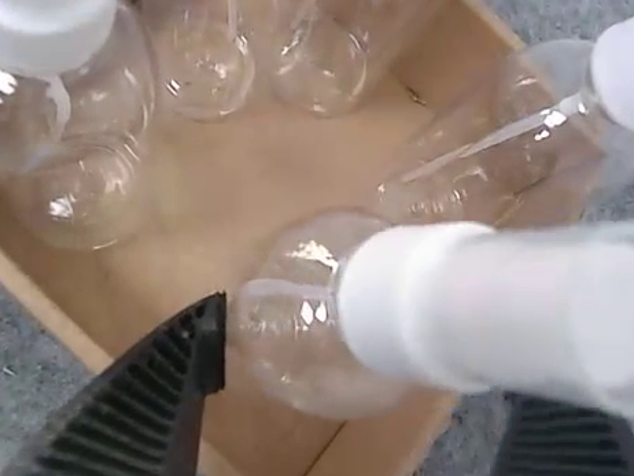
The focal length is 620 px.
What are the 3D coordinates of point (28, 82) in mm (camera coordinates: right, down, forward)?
(-49, -26, 104)

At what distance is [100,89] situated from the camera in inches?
4.51

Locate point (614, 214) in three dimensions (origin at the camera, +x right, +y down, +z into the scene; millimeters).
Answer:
(127, -10, 269)

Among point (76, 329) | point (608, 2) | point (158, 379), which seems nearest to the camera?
point (158, 379)

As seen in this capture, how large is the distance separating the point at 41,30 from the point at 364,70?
0.524 feet

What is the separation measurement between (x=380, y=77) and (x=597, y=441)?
178 millimetres

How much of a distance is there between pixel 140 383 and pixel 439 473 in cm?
14.8

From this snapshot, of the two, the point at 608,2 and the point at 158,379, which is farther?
the point at 608,2

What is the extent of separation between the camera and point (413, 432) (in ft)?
0.57

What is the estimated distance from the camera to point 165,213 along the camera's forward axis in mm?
215

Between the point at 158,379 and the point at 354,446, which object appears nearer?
the point at 158,379

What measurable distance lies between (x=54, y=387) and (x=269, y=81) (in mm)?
130

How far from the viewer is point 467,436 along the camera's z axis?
8.86 inches

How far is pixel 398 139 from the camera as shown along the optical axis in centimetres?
24.6

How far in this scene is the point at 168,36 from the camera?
22.0cm

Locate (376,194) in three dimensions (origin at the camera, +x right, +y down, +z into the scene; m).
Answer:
(0.023, -0.017, 0.238)

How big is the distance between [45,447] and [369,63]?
18.0 cm

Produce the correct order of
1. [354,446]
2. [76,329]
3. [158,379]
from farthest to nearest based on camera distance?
[354,446], [76,329], [158,379]

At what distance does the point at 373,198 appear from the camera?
9.33 inches

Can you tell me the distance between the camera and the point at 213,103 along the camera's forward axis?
0.745ft

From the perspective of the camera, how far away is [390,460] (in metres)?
0.17

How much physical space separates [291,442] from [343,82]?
0.13 meters
